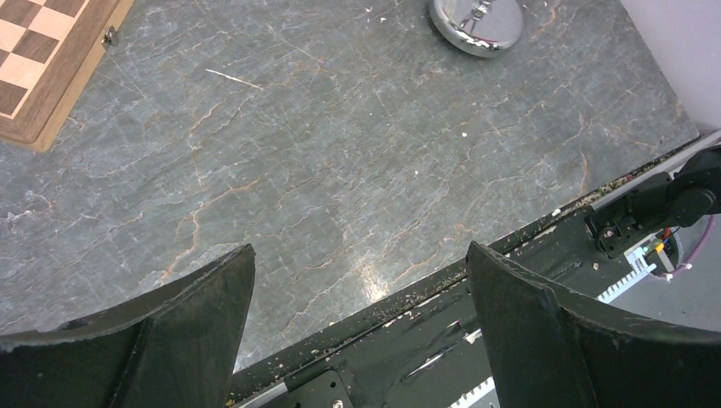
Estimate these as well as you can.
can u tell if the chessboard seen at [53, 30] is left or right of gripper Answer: left
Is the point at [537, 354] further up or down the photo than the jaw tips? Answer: down
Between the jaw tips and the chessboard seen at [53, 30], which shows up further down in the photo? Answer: the jaw tips
